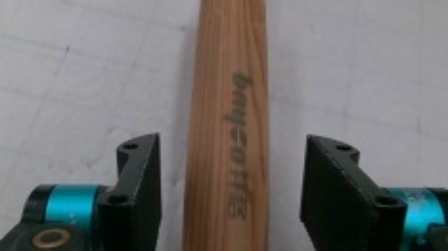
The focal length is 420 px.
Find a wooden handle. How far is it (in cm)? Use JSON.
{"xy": [228, 136], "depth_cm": 10.4}
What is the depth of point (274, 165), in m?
0.13
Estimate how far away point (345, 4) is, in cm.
15.5
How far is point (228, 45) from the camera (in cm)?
11.5
